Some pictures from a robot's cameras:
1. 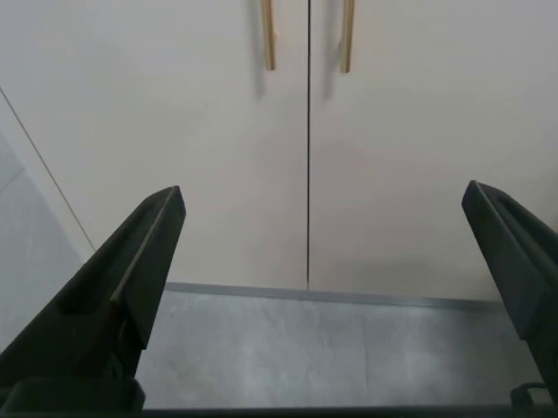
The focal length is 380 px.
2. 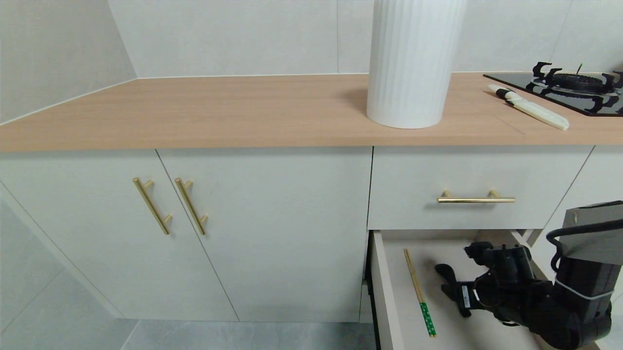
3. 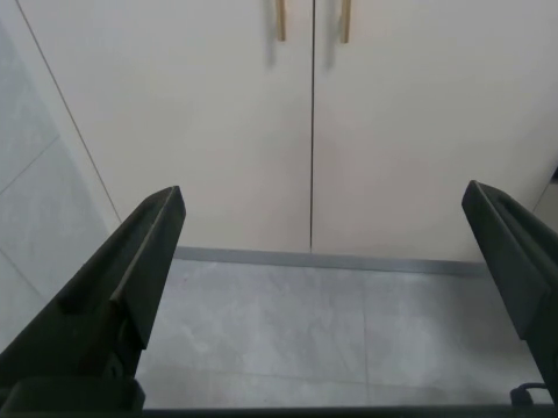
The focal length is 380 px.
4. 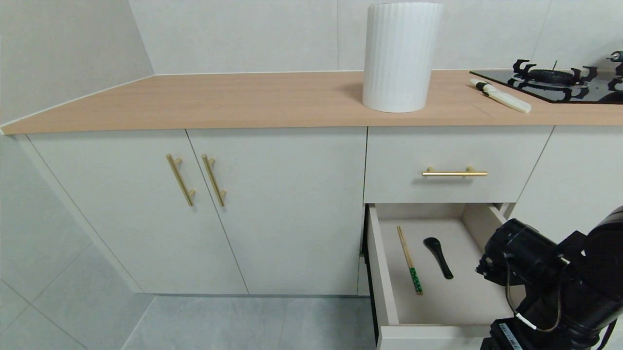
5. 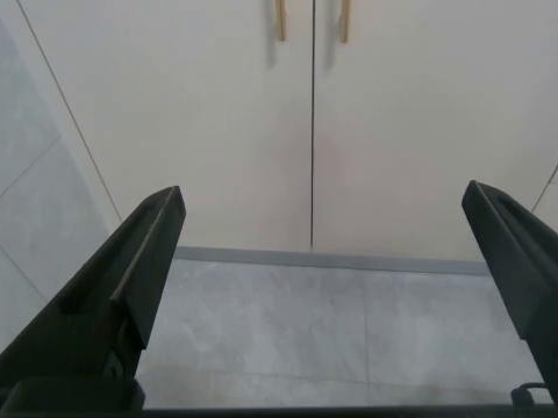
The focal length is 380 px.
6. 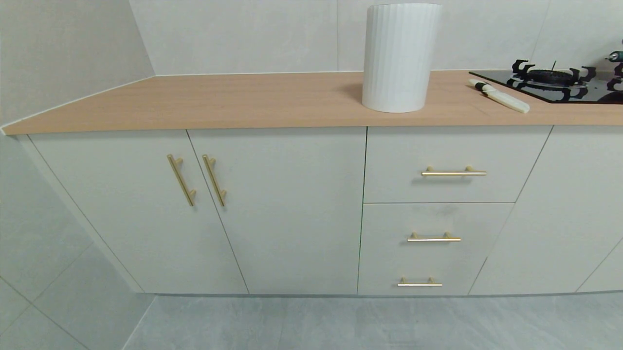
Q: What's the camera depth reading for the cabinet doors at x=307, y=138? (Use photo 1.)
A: approx. 490 mm
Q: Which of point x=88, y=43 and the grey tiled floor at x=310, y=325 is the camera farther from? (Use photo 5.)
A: the grey tiled floor at x=310, y=325
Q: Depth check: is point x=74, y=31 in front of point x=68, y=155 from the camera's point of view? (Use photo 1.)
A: yes
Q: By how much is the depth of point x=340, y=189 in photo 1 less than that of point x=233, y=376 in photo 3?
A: 223 mm
